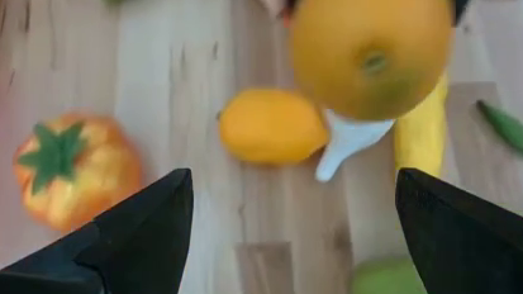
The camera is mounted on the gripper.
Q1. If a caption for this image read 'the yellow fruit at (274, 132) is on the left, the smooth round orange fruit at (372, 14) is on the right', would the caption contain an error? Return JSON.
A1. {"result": "no"}

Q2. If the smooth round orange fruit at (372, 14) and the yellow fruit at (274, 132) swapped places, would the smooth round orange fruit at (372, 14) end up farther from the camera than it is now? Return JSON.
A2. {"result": "yes"}

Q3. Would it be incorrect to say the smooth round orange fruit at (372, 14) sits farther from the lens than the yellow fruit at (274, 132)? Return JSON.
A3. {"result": "yes"}

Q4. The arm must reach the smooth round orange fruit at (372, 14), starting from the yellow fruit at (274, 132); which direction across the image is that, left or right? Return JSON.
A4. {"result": "right"}

